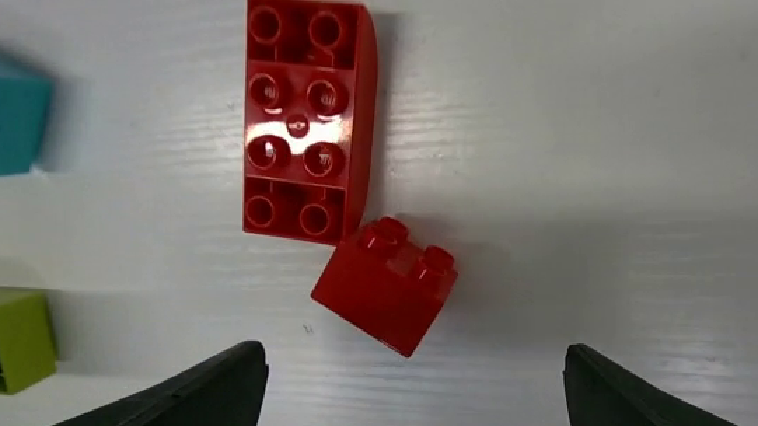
The long red brick at (299, 119) is how far from the small red brick at (383, 287)? No need to be exact.
The Euclidean distance from the small red brick at (383, 287) to the long red brick at (299, 119) measures 50 mm.
how wide would u say the small red brick at (383, 287) is
No need to be exact.
From the image, the width of the small red brick at (383, 287) is estimated at 31 mm.
Give me the range from the camera to the small red brick at (383, 287). No need to be exact.
Along the camera's viewing axis, the small red brick at (383, 287) is 142 mm out.
